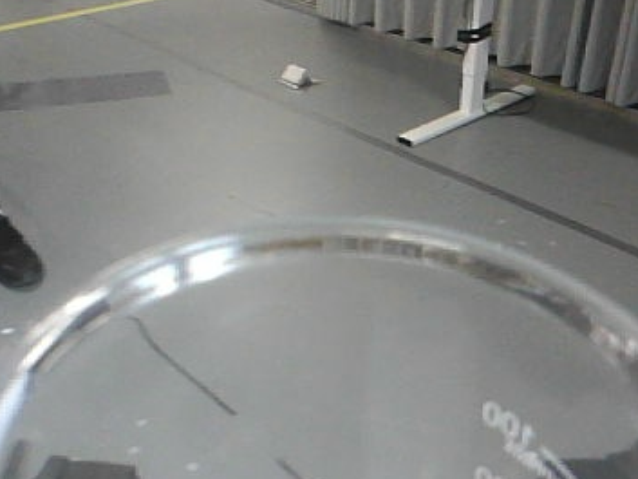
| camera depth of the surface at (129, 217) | 7.8 feet |
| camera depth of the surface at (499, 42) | 10.9 feet |
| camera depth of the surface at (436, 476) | 0.3 feet |
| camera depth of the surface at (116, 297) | 0.3 feet |
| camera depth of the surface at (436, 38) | 11.6 feet |
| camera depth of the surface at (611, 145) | 9.1 feet |
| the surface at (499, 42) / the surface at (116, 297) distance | 11.0 feet |
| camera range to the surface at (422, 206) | 8.0 feet |
